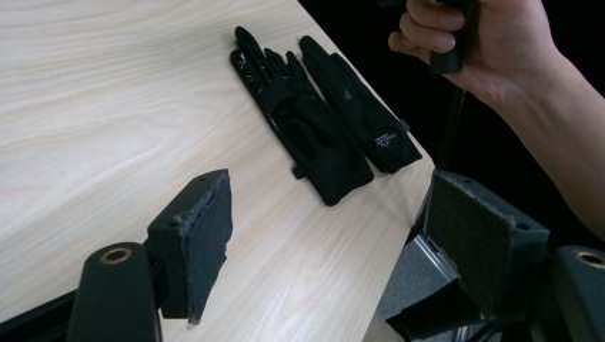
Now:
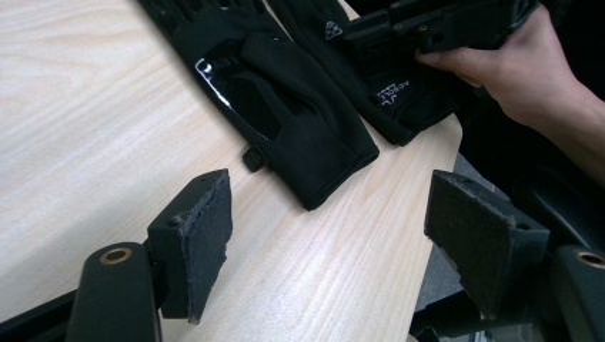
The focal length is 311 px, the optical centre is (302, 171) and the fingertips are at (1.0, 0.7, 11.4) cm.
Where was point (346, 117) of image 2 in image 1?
[354, 152]
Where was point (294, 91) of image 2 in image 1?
[324, 133]
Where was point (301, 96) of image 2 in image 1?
[328, 136]
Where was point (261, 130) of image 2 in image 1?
[304, 154]
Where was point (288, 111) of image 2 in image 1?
[320, 145]
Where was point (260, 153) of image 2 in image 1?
[303, 168]
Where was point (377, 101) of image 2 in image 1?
[376, 144]
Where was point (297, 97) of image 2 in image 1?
[325, 137]
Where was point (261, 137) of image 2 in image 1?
[304, 159]
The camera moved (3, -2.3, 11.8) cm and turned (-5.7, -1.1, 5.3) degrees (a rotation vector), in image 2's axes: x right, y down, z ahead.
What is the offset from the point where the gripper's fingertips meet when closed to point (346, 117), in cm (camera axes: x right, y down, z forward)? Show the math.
Match in image 1: (354, 152)
Lens distortion: small, but the point shifts too little to triangulate reliably
Depth by eye ≈ 22.1 cm
Right of the camera = (x − centre x) × depth / focal length = (346 − 302) × 22.1 / 311 = 3.1 cm
Down from the camera = (y − centre y) × depth / focal length = (117 − 171) × 22.1 / 311 = -3.8 cm
Offset = (right, down, depth) − fingertips = (3.1, -3.8, 22.1) − (1.0, 0.7, 11.4) = (2.1, -4.5, 10.7) cm
Would the fingertips close on that exact spot? no
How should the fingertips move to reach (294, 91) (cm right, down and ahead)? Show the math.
Match in image 1: (324, 133)
Lens distortion: small
Corrected for the turn = (324, 133) rotated by (5.7, 1.1, -5.3) degrees = (325, 99)
Parallax in x = 325 − 294 = 31 px
Pixels from centre = 325 − 302 = 23 px
Depth = (focal length × move right − pixels from centre × move ahead) / parallax = (311 × 3 − 23 × 11.8) / 31 = (933 − 271.4) / 31 = 661.6 / 31 = 21.3 cm
Right of the camera = (x − centre x) × depth / focal length = (294 − 302) × 21.3 / 311 = -0.5 cm
Down from the camera = (y − centre y) × depth / focal length = (91 − 171) × 21.3 / 311 = -5.5 cm
Offset = (right, down, depth) − fingertips = (-0.5, -5.5, 21.3) − (1.0, 0.7, 11.4) = (-1.5, -6.2, 9.9) cm
Would the fingertips close on that exact spot? no
